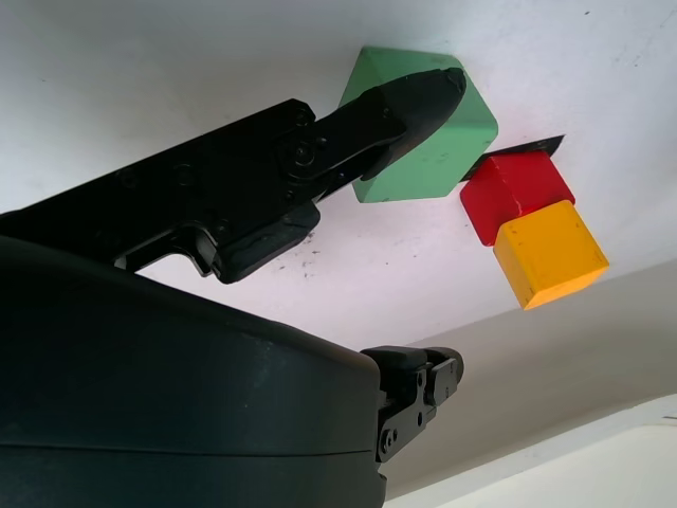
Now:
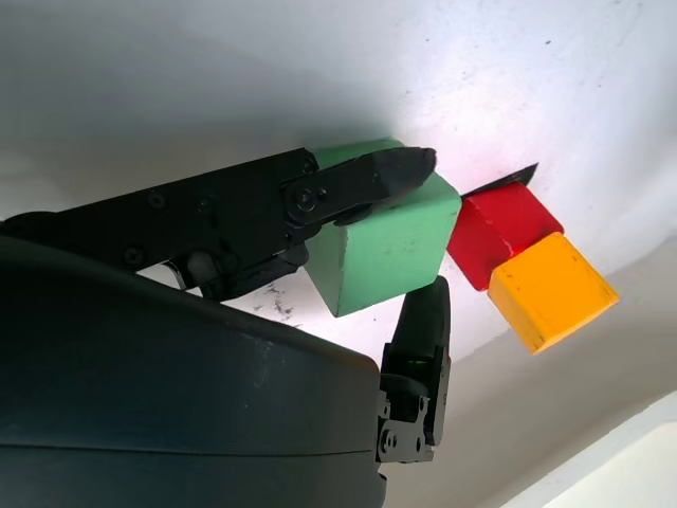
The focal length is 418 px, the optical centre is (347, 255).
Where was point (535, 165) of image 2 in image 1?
[561, 137]
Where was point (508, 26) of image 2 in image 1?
out of view
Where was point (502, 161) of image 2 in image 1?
[529, 126]
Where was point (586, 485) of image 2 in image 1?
[560, 463]
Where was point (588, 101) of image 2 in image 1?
[622, 79]
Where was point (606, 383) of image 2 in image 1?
[602, 377]
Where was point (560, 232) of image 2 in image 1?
[570, 201]
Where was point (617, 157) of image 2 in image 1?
[647, 144]
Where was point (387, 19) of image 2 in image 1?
out of view
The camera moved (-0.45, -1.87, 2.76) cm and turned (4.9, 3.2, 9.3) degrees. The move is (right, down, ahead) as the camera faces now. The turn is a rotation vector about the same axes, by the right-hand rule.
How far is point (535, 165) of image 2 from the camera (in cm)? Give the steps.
Match in image 1: (561, 137)
Lens distortion: small
With the camera's turn undone = (561, 137) rotated by (-4.9, -3.2, -9.3) degrees = (510, 148)
Parallax in x = 510 − 535 = -25 px
Pixels from centre = 510 − 347 = 163 px
Depth = (focal length × move right − pixels from centre × move ahead) / parallax = (418 × (-0.45) − 163 × 2.76) / (-25) = (-188.1 − 449.88) / (-25) = -637.98 / (-25) = 25.5 cm
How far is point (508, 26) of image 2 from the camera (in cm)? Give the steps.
Match in image 1: out of view, so can't triangulate
Depth by eye ≈ 15.7 cm
